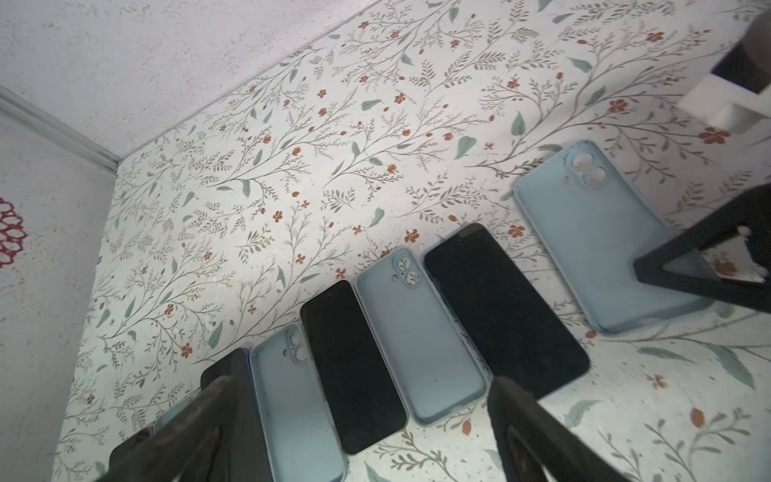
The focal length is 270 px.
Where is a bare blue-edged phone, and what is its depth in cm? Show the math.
Location: (505, 308)
Endpoints: (472, 340), (535, 289)
Apparent size = √((535 - 472)² + (340 - 289)²) = 81 px
Physical size ≈ 7.1 cm
Depth = focal length · physical size / apparent size = 270 · 7.1 / 81 = 23.7 cm
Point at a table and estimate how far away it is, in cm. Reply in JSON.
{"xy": [291, 166], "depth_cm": 41.5}
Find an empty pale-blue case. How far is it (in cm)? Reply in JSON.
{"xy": [605, 238], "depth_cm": 24.1}
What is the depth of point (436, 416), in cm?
23.9
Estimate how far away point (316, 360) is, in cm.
28.5
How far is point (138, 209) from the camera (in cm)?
52.5
